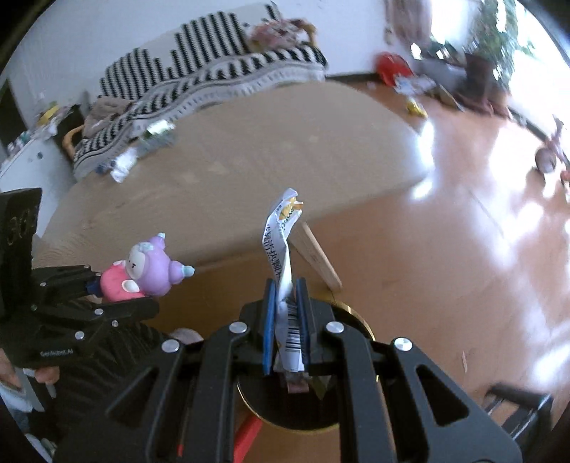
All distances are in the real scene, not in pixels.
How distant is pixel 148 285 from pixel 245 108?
0.485 m

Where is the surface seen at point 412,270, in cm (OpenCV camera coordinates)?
(41.8, 12.0, 63.2)

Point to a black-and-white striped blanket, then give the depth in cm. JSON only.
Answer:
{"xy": [213, 74], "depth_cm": 85.8}

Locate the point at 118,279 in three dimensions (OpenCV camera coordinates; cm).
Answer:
(-12.7, 3.4, 12.8)

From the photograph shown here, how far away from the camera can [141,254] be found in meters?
0.141

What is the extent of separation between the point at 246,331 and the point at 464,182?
1201 mm

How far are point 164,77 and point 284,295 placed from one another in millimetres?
1713

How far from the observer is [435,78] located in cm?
148.0

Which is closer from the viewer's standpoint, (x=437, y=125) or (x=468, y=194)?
(x=468, y=194)

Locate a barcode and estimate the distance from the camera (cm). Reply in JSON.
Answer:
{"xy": [293, 339], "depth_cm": 10.2}

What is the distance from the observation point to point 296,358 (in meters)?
0.100

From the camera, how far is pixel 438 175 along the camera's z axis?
2.806ft

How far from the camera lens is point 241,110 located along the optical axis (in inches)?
18.48

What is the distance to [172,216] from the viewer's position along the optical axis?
27.9 cm

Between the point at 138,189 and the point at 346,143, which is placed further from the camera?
the point at 138,189

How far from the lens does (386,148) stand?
0.288 meters

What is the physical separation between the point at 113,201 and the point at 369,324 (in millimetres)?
725

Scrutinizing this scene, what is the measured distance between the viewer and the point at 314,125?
0.358 metres

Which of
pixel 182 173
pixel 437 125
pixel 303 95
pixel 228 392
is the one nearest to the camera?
pixel 228 392
